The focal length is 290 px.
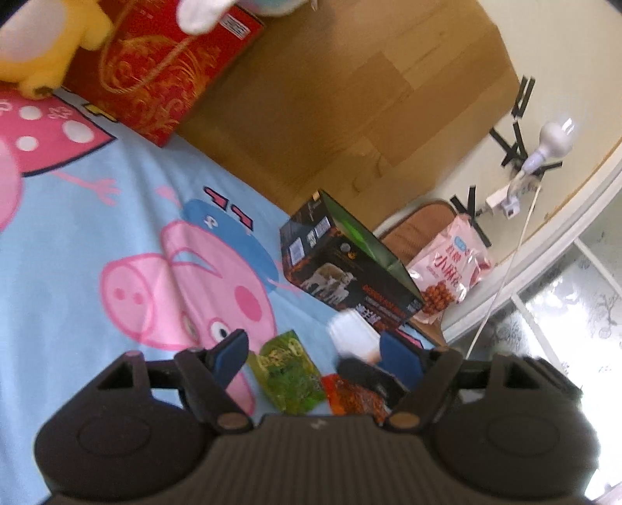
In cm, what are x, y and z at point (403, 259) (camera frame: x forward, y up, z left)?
(61.5, 1.7, -18.7)

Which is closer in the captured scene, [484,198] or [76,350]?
[76,350]

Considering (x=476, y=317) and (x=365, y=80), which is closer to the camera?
(x=365, y=80)

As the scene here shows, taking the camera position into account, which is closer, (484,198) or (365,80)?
(365,80)

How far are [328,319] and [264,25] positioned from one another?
416 millimetres

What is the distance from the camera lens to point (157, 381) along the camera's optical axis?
0.266 feet

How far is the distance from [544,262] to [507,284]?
137mm

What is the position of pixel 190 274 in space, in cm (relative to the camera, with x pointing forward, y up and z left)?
(21.4, -0.6, 10.1)

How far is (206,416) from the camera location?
5.9cm

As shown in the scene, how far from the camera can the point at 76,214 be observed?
15.1cm

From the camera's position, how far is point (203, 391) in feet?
0.223

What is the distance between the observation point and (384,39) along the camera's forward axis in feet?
1.087

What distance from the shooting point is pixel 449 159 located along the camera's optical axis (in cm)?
47.8

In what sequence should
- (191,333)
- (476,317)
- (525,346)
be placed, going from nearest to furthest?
(191,333) → (525,346) → (476,317)

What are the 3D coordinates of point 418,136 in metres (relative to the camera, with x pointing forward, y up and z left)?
(0.443, 0.225, -0.173)

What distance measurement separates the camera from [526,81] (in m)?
0.389

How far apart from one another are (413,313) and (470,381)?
0.322 meters

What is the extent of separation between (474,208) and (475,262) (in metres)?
0.125

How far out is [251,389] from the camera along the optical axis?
7.36 inches

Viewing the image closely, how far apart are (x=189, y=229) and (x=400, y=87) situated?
38.2cm

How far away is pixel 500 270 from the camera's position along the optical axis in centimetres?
72.4

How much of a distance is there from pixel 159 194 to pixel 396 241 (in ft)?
1.553

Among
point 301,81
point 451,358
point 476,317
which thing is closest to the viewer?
point 451,358
